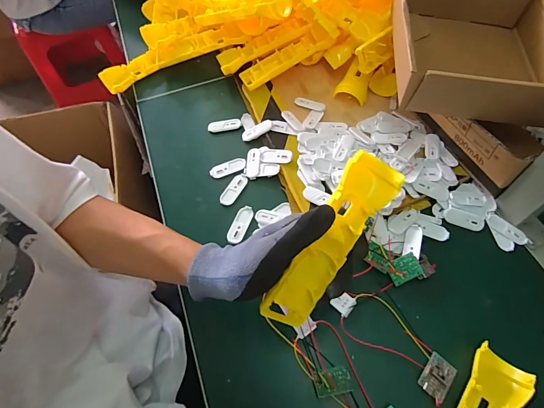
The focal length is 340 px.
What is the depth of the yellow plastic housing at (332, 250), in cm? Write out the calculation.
Edges: (384, 162), (277, 321)
Physical span ≈ 16.0 cm
Span in the image = √((384 − 277)² + (321 − 162)²) = 192 px
Distance from the camera = focal length × physical span ÷ span in the image = 340 × 16.0 ÷ 192 = 28.3 cm
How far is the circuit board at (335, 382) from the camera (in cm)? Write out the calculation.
Edges: (312, 382), (352, 382)
Physical span ≈ 3.8 cm
Span in the image = 352 − 312 = 40 px
Distance from the camera = focal length × physical span ÷ span in the image = 340 × 3.8 ÷ 40 = 32.3 cm
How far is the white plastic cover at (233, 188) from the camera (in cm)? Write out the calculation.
Edges: (244, 174), (222, 205)
Physical span ≈ 5.1 cm
Span in the image = √((244 − 222)² + (205 − 174)²) = 38 px
Distance from the camera = focal length × physical span ÷ span in the image = 340 × 5.1 ÷ 38 = 45.6 cm
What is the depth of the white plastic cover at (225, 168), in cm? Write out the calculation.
Edges: (209, 174), (245, 163)
Physical span ≈ 5.3 cm
Span in the image = √((245 − 209)² + (174 − 163)²) = 38 px
Distance from the camera = focal length × physical span ÷ span in the image = 340 × 5.3 ÷ 38 = 47.4 cm
